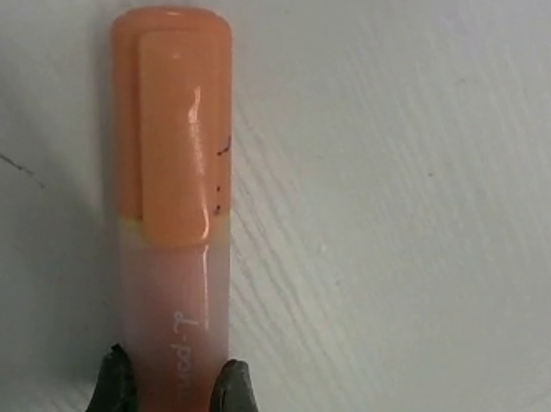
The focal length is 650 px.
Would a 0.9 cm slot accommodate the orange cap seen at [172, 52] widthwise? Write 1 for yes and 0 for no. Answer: 0
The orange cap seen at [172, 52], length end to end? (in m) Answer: 0.044
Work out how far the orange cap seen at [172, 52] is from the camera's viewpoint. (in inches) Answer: 4.5
